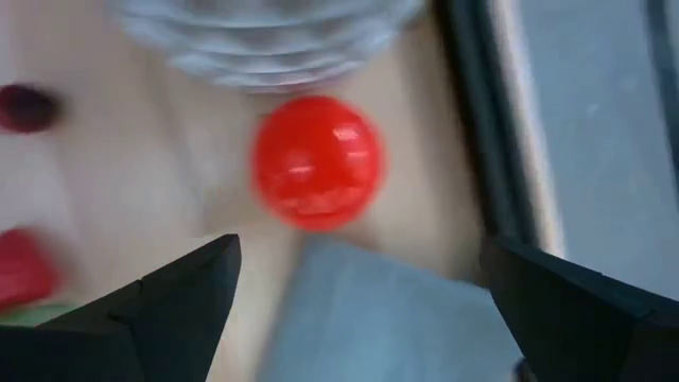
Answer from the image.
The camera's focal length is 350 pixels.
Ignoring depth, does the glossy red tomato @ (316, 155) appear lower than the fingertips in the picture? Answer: no
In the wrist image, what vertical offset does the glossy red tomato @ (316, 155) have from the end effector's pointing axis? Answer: 2.3 cm up
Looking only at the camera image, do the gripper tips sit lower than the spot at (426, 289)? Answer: no
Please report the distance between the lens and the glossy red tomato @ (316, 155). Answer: 12.5 cm
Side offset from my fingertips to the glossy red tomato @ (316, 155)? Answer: 1.9 cm left
